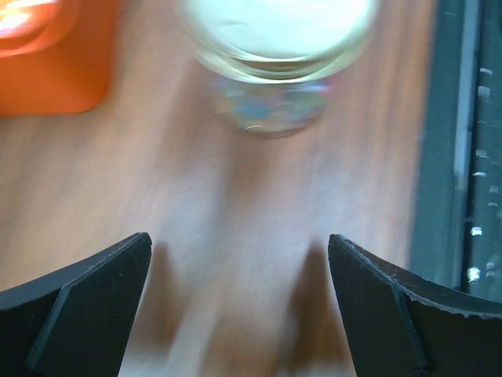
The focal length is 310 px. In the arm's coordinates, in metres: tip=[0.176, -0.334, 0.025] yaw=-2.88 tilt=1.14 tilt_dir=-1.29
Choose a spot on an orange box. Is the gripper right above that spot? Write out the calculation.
Orange box: pixel (56, 42)
Going straight down, the gripper lands at: (241, 245)
Error right in the picture: about -0.082 m
Error up in the picture: about 0.086 m
Picture right, in the arm's axes = (cos(yaw), sin(yaw)) = (cos(-2.88), sin(-2.88)) = (-0.966, -0.259)
Picture up, in the arm's axes = (-sin(yaw), cos(yaw)) = (0.259, -0.966)
Move = error right * picture right + error up * picture up = -0.082 * (-0.966, -0.259) + 0.086 * (0.259, -0.966) = (0.101, -0.062) m
New position = tip + move = (0.176, -0.334) + (0.101, -0.062) = (0.277, -0.396) m
Distance to move = sqrt(0.101^2 + (-0.062)^2) = 0.119 m
Lined up (within 0.02 m)? 0.119 >= 0.02, so no
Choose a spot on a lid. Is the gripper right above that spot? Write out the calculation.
Lid: pixel (255, 41)
Going straight down, the gripper lands at: (241, 245)
Error right in the picture: about 0.009 m
Error up in the picture: about 0.070 m
Picture right, in the arm's axes = (cos(yaw), sin(yaw)) = (cos(-2.88), sin(-2.88)) = (-0.966, -0.259)
Picture up, in the arm's axes = (-sin(yaw), cos(yaw)) = (0.259, -0.966)
Move = error right * picture right + error up * picture up = 0.009 * (-0.966, -0.259) + 0.070 * (0.259, -0.966) = (0.009, -0.070) m
New position = tip + move = (0.176, -0.334) + (0.009, -0.070) = (0.185, -0.404) m
Distance to move = sqrt(0.009^2 + (-0.070)^2) = 0.071 m
Lined up (within 0.02 m)? 0.071 >= 0.02, so no
